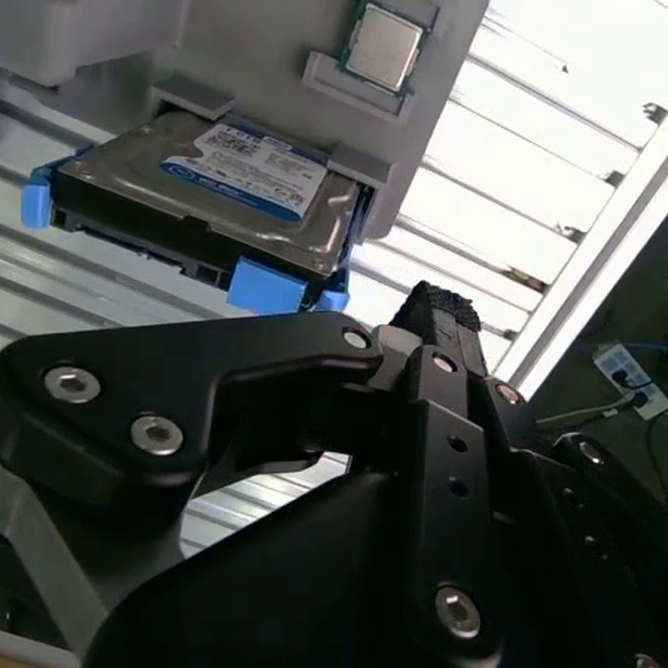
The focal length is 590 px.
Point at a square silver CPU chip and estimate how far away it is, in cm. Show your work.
Location: (383, 45)
Opposite edges: (352, 32), (414, 63)
Apparent size = sqrt((414 - 352)^2 + (63 - 32)^2) = 69 px
True size ≈ 3.4 cm
Distance from the camera = focal length * true size / apparent size = 590 * 3.4 / 69 = 29.1 cm
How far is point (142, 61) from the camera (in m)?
0.319
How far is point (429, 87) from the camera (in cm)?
31.8
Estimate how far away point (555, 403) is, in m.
1.469
